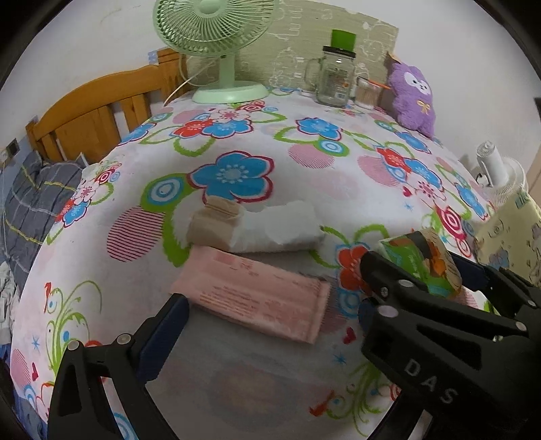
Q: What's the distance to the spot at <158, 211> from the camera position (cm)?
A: Roughly 15.9 cm from the viewpoint.
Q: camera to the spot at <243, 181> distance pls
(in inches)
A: Somewhere near 7.3 in.
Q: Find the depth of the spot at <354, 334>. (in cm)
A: I'd say 10.9 cm.
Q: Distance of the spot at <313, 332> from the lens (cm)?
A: 10.4 cm, roughly.
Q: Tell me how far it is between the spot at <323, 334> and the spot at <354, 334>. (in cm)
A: 2.0 cm
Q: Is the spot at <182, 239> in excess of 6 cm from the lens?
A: yes
